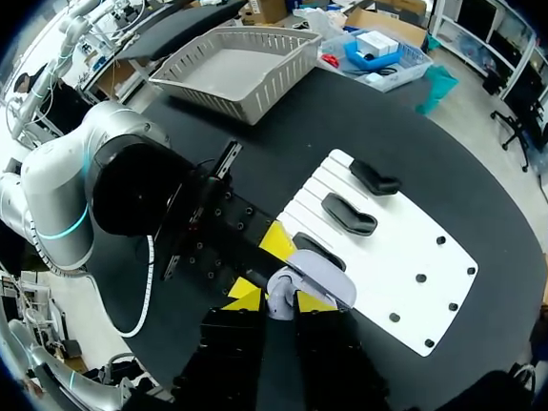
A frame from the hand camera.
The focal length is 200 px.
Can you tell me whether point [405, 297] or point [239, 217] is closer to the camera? point [239, 217]
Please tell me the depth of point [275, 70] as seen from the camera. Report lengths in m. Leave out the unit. 0.260
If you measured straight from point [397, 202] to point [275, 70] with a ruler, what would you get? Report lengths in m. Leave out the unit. 0.263
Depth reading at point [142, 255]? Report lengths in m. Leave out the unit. 0.299
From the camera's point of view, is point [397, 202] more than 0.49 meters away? no
